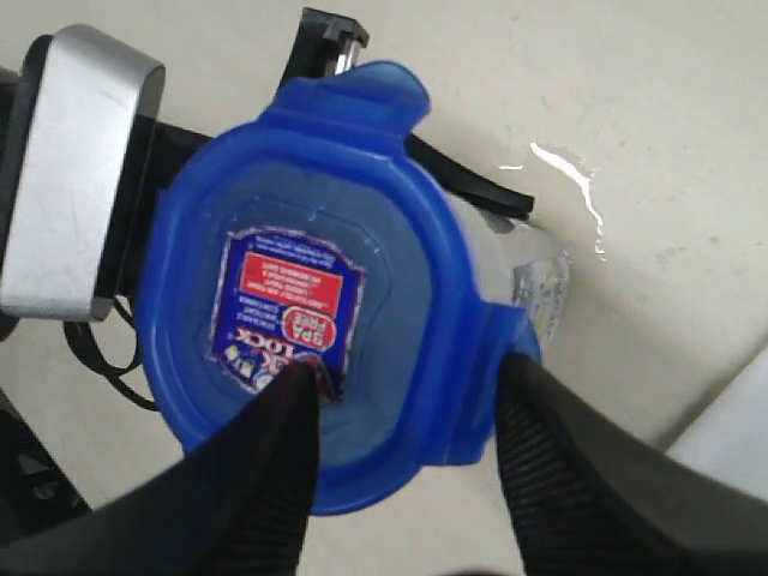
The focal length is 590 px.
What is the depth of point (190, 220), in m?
0.14
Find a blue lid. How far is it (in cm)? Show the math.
Pixel: (305, 243)
Opposite edges: (238, 127), (399, 486)
Span in pixels = √((399 − 238)² + (486 − 127)²) = 393 px
Actual span ≈ 8.7 cm
Distance from the camera = focal length × actual span ÷ span in pixels = 590 × 8.7 ÷ 393 = 13.1 cm
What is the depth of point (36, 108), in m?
0.15
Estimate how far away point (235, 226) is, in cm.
13.9
